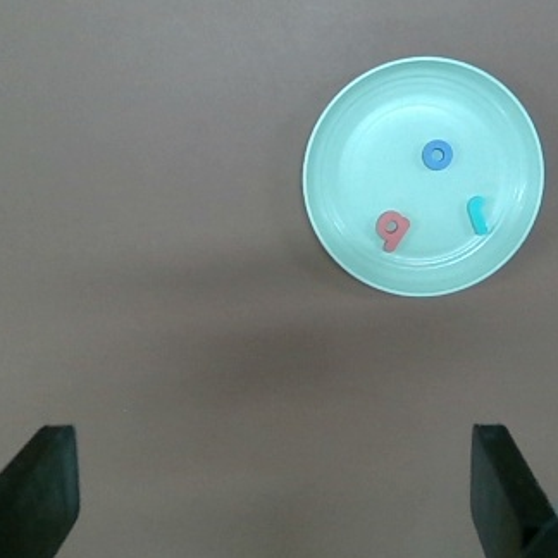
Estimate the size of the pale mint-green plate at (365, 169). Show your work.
True size ≈ 19.6 cm
Edge pixels: (303, 176), (543, 176)
Size in the image = 543 − 303 = 240 px
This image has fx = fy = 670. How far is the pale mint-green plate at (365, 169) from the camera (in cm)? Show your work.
Depth = focal length × true size / size in the image = 670 × 19.6 / 240 = 54.7 cm
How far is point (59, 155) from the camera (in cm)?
56.4
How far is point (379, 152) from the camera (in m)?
0.56
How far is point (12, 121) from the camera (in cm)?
56.0
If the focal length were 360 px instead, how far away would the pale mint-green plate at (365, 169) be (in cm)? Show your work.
Depth = focal length × true size / size in the image = 360 × 19.6 / 240 = 29.4 cm
